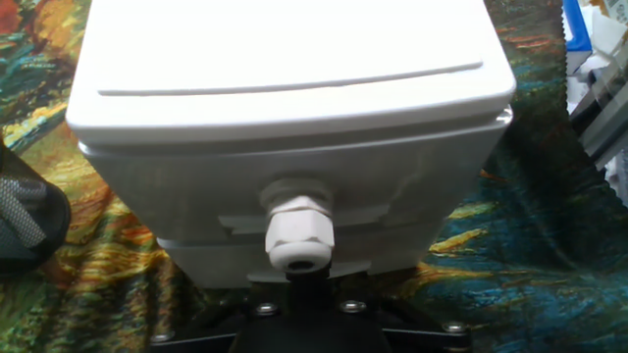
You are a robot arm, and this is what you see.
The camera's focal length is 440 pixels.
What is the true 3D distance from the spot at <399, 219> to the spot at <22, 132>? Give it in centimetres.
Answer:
32.4
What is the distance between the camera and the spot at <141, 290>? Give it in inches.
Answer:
12.2
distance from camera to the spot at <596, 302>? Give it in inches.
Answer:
11.7
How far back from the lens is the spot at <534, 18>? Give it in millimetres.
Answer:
379
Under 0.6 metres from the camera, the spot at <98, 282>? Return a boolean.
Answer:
true
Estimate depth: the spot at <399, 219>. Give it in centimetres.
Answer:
24.1
